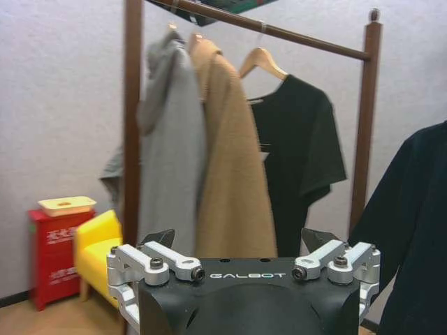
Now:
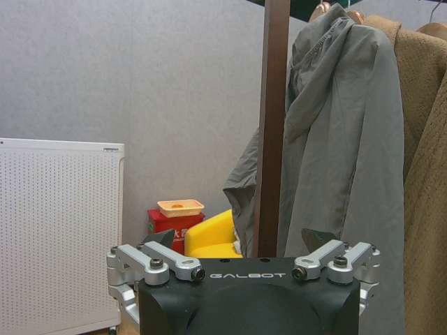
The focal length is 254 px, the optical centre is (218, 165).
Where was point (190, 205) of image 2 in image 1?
[79, 202]
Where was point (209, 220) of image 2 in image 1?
[102, 216]
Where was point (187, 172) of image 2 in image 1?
[75, 168]
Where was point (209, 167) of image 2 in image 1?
[101, 162]
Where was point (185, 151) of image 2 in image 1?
[72, 146]
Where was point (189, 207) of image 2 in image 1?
[78, 204]
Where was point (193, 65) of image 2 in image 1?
[78, 56]
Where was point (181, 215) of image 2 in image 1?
[69, 213]
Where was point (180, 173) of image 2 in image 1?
[67, 169]
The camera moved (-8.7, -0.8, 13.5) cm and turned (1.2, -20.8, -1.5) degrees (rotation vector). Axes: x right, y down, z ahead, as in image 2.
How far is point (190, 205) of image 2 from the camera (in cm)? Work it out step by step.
In image 1: (79, 202)
Lens distortion: small
Corrected for the turn = (79, 202) rotated by (-1.2, 20.8, 1.5) degrees = (182, 201)
Disparity in x = 182 − 190 = -8 px, too small to triangulate
Estimated depth ≈ 183.8 cm
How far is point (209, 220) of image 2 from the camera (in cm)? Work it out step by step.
In image 1: (102, 216)
Lens distortion: small
Corrected for the turn = (102, 216) rotated by (-1.2, 20.8, 1.5) degrees = (200, 215)
Disparity in x = 200 − 209 = -9 px, too small to triangulate
Estimated depth ≈ 177.1 cm
